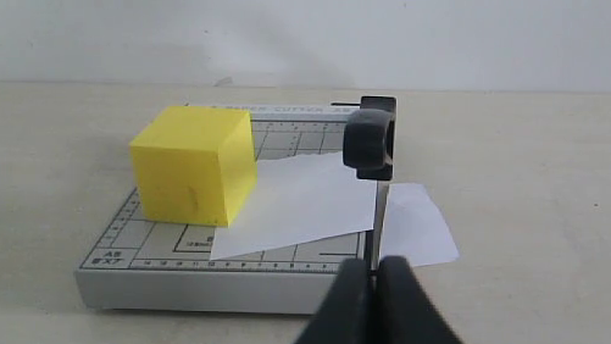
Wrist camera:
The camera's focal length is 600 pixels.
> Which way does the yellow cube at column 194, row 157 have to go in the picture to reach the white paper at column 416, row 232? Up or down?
down
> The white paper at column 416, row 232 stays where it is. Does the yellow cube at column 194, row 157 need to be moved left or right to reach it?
right
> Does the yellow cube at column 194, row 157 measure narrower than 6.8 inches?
yes
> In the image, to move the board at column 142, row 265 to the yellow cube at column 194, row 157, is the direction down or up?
up
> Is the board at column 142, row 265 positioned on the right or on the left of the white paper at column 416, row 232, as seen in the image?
left
